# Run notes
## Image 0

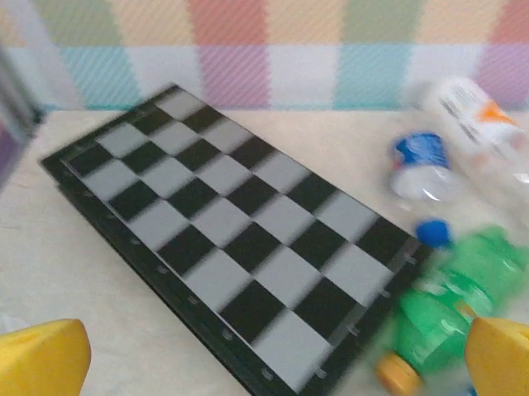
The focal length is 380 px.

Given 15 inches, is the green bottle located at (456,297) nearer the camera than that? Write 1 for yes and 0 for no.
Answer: 1
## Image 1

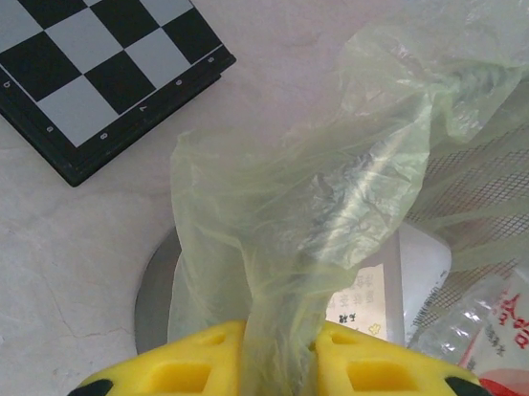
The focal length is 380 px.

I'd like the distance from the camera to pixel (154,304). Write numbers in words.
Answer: thirteen inches
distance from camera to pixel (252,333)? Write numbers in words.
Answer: three inches
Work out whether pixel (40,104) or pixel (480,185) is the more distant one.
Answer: pixel (40,104)
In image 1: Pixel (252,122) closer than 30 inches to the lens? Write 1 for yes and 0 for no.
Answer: 1
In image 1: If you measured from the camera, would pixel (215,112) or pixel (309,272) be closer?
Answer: pixel (309,272)
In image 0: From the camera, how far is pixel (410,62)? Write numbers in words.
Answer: eighteen inches
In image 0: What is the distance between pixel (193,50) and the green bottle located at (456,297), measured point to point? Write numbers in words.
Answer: fifteen inches
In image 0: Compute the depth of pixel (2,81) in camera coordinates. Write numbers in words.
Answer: nineteen inches
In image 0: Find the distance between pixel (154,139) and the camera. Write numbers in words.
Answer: sixteen inches
